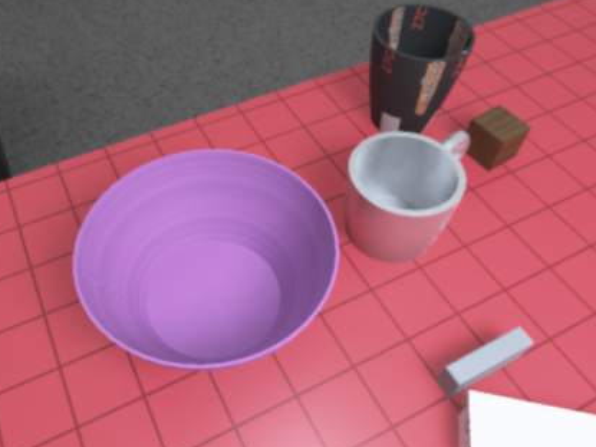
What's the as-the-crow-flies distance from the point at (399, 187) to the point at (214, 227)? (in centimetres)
14
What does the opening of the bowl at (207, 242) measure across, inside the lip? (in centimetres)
14
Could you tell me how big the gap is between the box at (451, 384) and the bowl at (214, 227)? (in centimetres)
8
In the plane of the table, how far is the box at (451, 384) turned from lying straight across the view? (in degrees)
30
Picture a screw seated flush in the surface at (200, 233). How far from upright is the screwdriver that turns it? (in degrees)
58
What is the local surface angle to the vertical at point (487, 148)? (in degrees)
0
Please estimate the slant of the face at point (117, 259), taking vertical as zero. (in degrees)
27
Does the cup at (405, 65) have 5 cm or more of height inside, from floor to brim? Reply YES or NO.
YES.
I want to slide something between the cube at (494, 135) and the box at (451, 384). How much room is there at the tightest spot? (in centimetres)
14
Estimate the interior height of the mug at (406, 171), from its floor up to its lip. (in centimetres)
5
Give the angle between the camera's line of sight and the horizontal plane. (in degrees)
52
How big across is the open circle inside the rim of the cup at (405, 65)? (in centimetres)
7
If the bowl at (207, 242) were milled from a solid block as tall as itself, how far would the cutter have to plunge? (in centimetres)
6
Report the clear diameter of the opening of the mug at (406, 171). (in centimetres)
6
